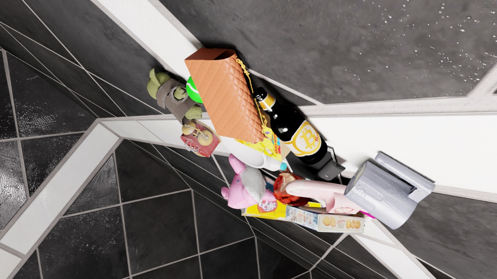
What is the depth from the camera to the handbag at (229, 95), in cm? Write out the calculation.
Opposite edges: (208, 48), (245, 141)
True span across the view ≈ 18.5 cm
Span in pixels = √((245 - 208)² + (141 - 48)²) = 100 px
Focal length ≈ 360 px
Depth = focal length · true span / span in pixels = 360 · 18.5 / 100 = 66.6 cm
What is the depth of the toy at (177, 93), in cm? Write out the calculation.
Opposite edges: (149, 74), (201, 117)
True span across the view ≈ 16.6 cm
Span in pixels = √((201 - 149)² + (117 - 74)²) = 67 px
Depth = focal length · true span / span in pixels = 360 · 16.6 / 67 = 89.2 cm
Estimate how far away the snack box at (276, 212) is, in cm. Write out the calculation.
Opposite edges: (241, 211), (320, 205)
True span across the view ≈ 24.9 cm
Span in pixels = √((320 - 241)² + (211 - 205)²) = 79 px
Depth = focal length · true span / span in pixels = 360 · 24.9 / 79 = 113.5 cm
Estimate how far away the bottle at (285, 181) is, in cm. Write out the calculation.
Opposite edges: (275, 197), (309, 198)
True span across the view ≈ 9.3 cm
Span in pixels = √((309 - 275)² + (198 - 197)²) = 34 px
Depth = focal length · true span / span in pixels = 360 · 9.3 / 34 = 98.5 cm
